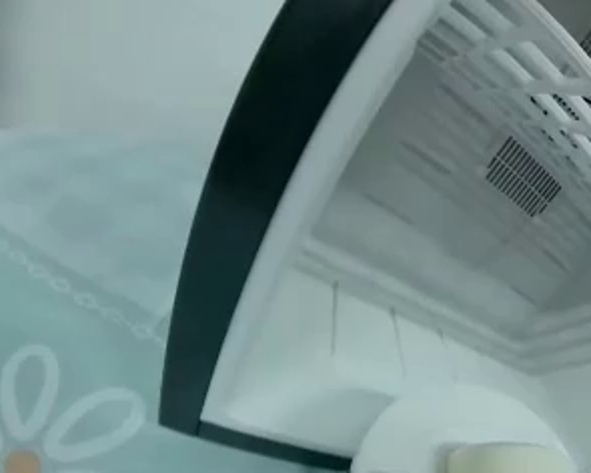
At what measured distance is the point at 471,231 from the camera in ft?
0.948

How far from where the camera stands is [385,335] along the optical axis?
25.0 cm

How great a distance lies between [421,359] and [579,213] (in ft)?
0.827

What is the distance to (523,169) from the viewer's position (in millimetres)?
253

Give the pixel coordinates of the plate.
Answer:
(451,431)

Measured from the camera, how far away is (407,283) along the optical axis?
1.042 ft

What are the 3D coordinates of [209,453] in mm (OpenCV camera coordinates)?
(-64, 133, 165)

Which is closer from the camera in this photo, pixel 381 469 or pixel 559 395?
pixel 381 469

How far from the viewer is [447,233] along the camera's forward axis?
29.4 centimetres

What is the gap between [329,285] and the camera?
0.905 ft

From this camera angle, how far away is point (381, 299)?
288mm

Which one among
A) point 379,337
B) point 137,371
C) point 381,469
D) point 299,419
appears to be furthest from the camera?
point 379,337

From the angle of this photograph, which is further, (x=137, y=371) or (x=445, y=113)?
(x=445, y=113)

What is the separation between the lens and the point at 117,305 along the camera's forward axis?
242mm

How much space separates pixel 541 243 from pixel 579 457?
0.813 ft

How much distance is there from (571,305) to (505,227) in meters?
0.137

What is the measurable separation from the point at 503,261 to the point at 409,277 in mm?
115

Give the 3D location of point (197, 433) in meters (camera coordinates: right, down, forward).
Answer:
(-0.063, 0.109, 0.153)
